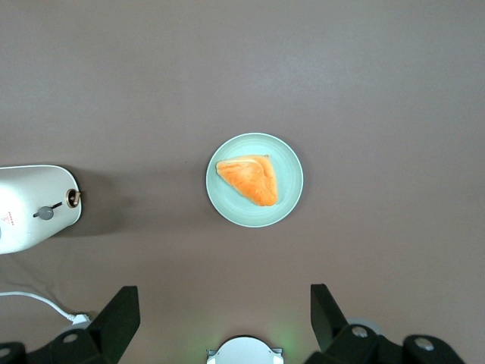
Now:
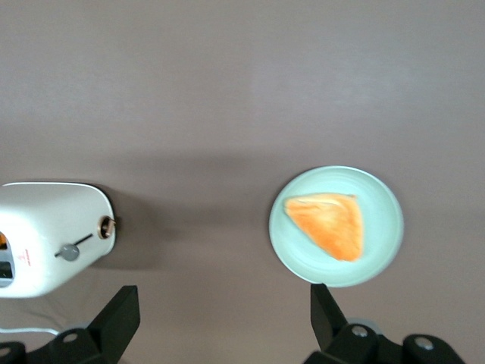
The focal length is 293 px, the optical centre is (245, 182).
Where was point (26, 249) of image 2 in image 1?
[9, 212]
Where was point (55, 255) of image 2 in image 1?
[34, 216]
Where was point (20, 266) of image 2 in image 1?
[4, 226]
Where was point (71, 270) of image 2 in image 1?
[47, 229]
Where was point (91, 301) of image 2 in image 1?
[66, 266]
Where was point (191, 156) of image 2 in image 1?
[139, 135]
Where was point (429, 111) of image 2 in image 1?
[314, 88]
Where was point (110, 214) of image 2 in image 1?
[75, 188]
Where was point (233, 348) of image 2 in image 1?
[189, 289]
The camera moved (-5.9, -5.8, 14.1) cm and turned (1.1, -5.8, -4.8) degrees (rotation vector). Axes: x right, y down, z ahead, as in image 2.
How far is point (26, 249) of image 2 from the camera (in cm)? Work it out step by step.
In image 1: (9, 212)
Lens distortion: small
Without the rotation = (9, 212) rotated by (-1.1, 5.8, 4.8) degrees = (52, 198)
Disparity in y = 198 − 249 = -51 px
Pixels from centre = 198 − 182 = 16 px
Depth = (focal length × move down − pixels from centre × move ahead) / disparity = (293 × (-5.8) − 16 × 14.1) / (-51) = (-1699.4 − 225.6) / (-51) = -1925 / (-51) = 37.7 cm
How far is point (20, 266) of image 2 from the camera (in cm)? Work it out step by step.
In image 1: (4, 226)
Lens distortion: small
Without the rotation = (4, 226) rotated by (-1.1, 5.8, 4.8) degrees = (47, 211)
Disparity in y = 211 − 266 = -55 px
Pixels from centre = 211 − 182 = 29 px
Depth = (focal length × move down − pixels from centre × move ahead) / disparity = (293 × (-5.8) − 29 × 14.1) / (-55) = (-1699.4 − 408.9) / (-55) = -2108.3 / (-55) = 38.3 cm
